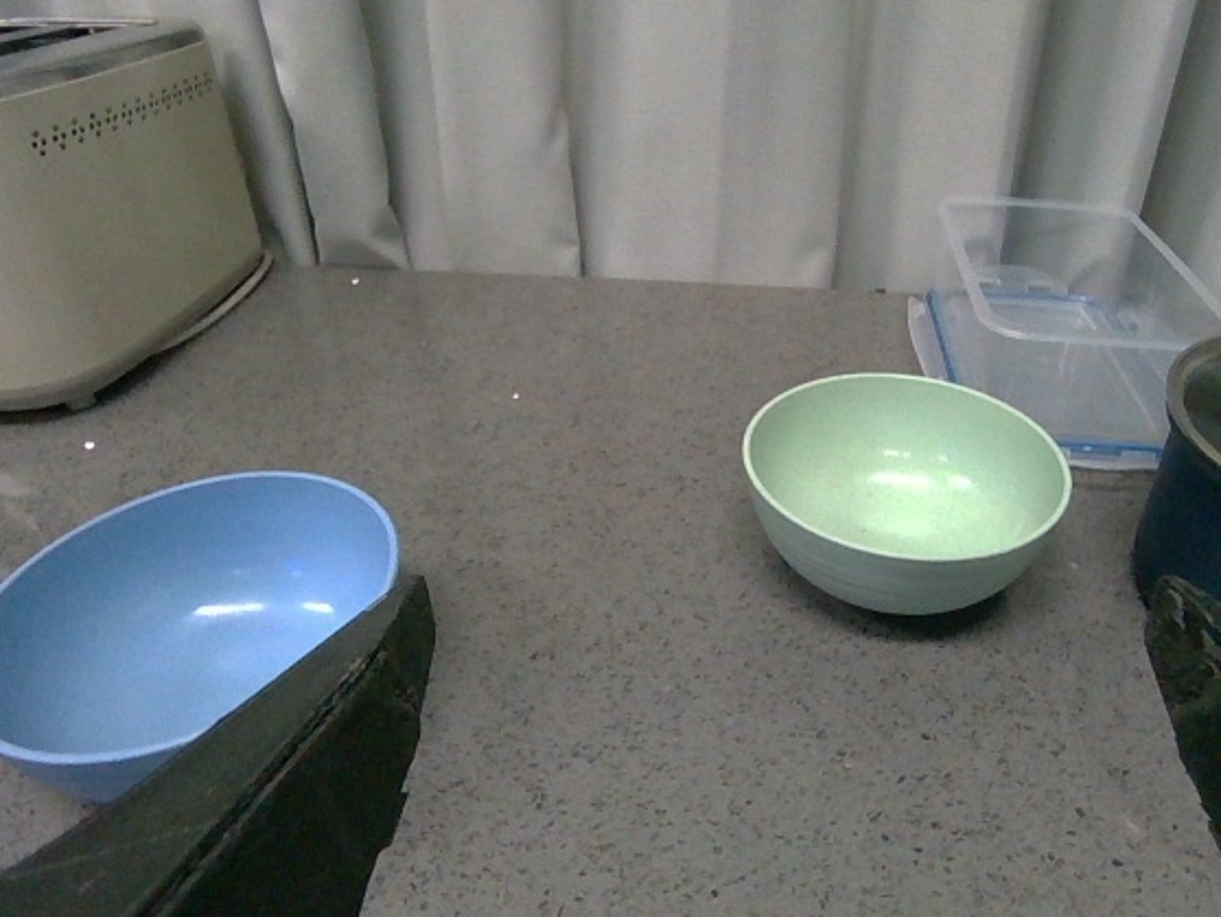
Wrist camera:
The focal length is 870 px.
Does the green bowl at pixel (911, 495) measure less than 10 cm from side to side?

no

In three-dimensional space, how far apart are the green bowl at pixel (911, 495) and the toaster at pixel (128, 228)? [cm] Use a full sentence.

Measured point to point, the green bowl at pixel (911, 495) and the toaster at pixel (128, 228) are 48.9 cm apart.

